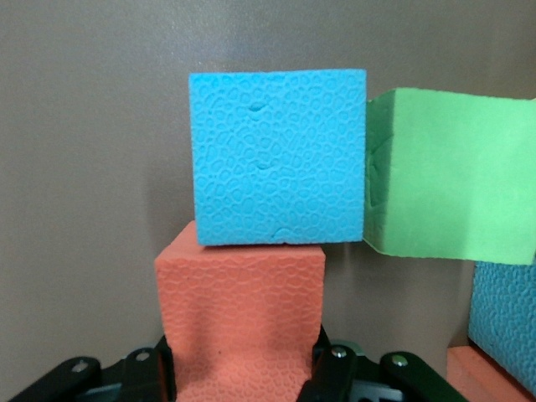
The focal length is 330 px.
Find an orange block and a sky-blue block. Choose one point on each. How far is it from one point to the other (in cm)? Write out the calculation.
Orange block: pixel (240, 306), depth: about 11.2 cm
Sky-blue block: pixel (278, 137), depth: about 10.9 cm
Offset across the image: about 5.9 cm
Depth offset = 11.2 - 10.9 = 0.3 cm
Straight-line distance = sqrt(offset across the image^2 + depth offset^2) = sqrt(5.9^2 + 0.3^2) = 5.9 cm
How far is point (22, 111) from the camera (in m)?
0.163
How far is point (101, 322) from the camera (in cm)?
18.3
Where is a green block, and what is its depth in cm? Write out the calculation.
Location: (450, 194)
Edge pixels: (449, 257), (453, 93)
Size in the image = sqrt((453 - 449)^2 + (257 - 93)^2) = 164 px
Real size: about 5.9 cm
Distance from the camera = focal length * real size / size in the image = 330 * 5.9 / 164 = 11.9 cm
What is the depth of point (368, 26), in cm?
16.4
